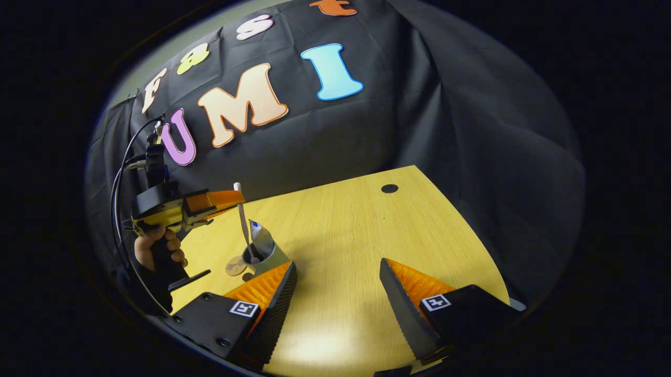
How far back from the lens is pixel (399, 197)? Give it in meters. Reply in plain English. Somewhere near 0.434 meters.
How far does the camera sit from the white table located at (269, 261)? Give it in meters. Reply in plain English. The camera can't see the white table from here.
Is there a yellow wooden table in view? yes
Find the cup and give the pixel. (262, 255)
